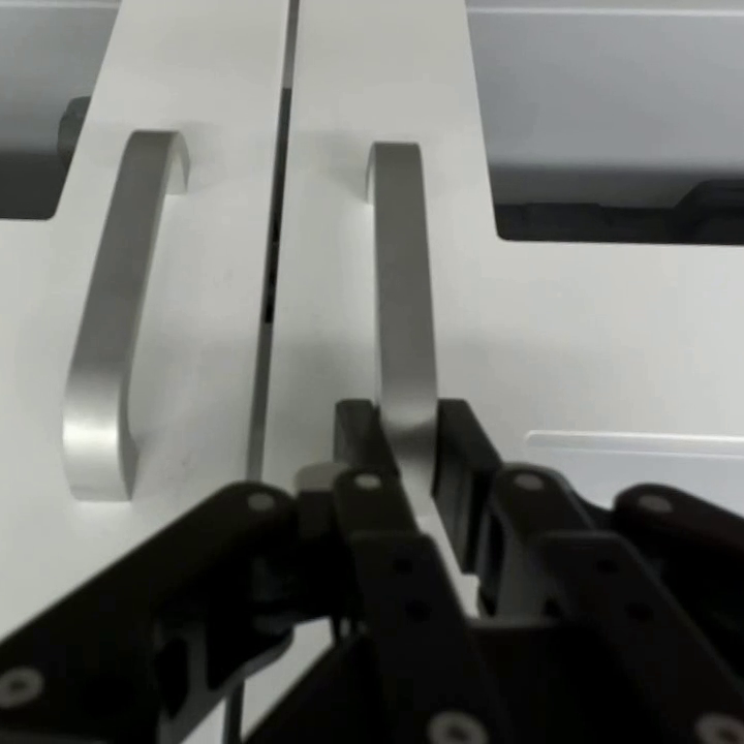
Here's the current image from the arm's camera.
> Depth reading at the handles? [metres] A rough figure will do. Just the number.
0.18
